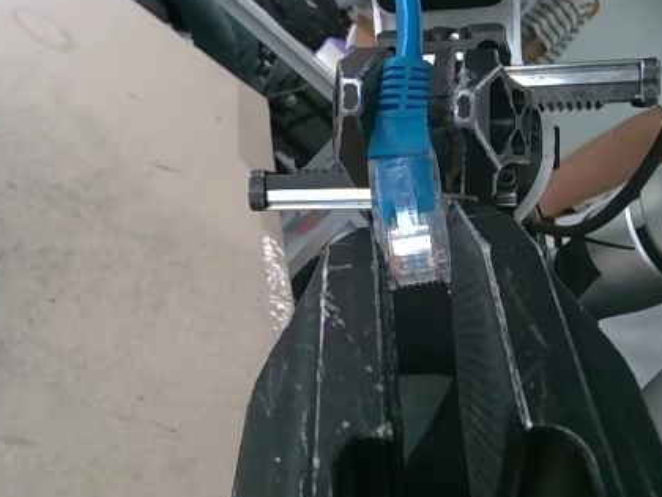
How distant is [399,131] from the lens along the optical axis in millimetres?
108

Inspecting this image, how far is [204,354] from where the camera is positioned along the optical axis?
33.6cm

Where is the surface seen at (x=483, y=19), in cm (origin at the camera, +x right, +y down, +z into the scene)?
(4.3, -6.5, 17.1)

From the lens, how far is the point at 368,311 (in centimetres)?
7.2

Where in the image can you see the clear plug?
[410, 223]

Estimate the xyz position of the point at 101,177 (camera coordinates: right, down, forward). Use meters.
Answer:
(-0.143, -0.045, 0.393)

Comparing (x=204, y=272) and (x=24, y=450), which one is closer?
(x=24, y=450)

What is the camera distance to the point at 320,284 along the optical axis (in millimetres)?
78

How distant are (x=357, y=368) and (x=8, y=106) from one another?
1.260 ft

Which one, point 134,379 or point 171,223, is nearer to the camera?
point 134,379

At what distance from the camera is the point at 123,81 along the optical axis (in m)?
0.52

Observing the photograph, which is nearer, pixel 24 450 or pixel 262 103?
pixel 24 450

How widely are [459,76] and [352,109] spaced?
48 mm

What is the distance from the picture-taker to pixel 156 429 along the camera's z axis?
27.9 cm

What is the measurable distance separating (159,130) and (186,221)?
0.11 metres

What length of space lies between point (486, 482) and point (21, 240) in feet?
0.95

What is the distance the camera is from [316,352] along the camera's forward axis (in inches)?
2.65

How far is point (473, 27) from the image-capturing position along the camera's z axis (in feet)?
0.58
